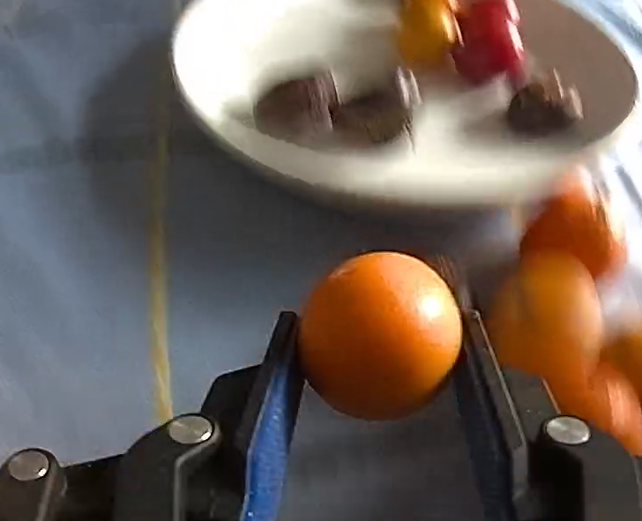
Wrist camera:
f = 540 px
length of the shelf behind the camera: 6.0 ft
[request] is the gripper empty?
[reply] no, it has an orange fruit between its fingers.
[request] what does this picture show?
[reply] a gripper holding an orange fruit over a bluish-grey surface, with a white dish and more orange fruit nearby.
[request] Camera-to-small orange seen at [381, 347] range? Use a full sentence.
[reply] The camera's distance to the small orange seen at [381, 347] comes out to 9.9 centimetres.
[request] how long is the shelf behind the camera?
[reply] the shelf is 6.0 ft long.
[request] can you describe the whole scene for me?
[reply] a black gripper with blue on its fingers is holding a round orange fruit above a bluish-grey surface with a yellow line on it. behind it is a white dish with some dark brown pieces and shiny red and yellow items. more orange fruits sit in a blurry group on the right.
